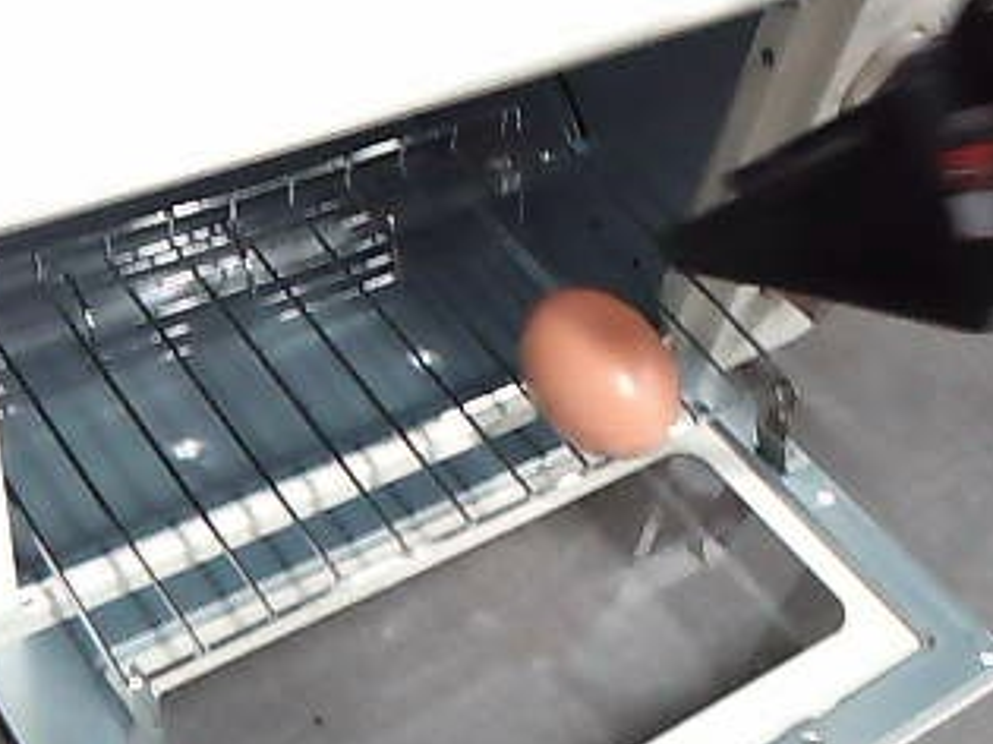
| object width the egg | 5.9 cm. |
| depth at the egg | 45.6 cm. |
